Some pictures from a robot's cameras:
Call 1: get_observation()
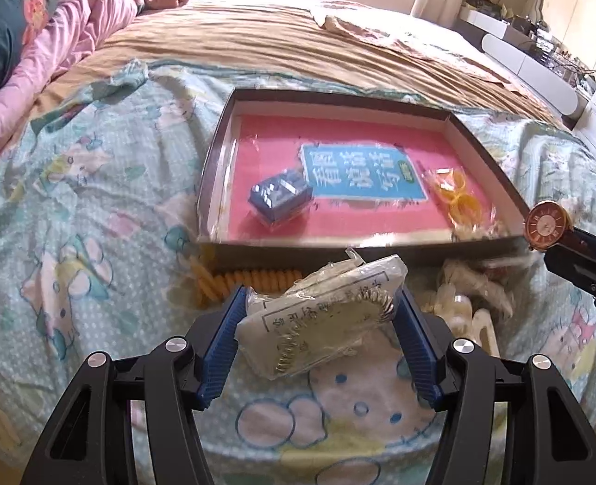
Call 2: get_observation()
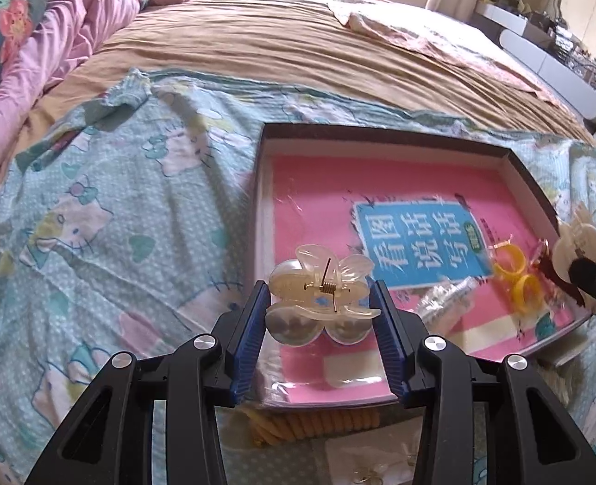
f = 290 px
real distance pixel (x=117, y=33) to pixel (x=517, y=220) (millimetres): 1072
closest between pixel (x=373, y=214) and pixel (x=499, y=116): pixel (x=373, y=214)
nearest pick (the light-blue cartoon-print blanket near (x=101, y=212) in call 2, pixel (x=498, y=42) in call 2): light-blue cartoon-print blanket near (x=101, y=212) in call 2
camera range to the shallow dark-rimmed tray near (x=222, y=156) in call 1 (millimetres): 250
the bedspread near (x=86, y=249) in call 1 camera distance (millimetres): 187
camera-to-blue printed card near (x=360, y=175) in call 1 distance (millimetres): 270
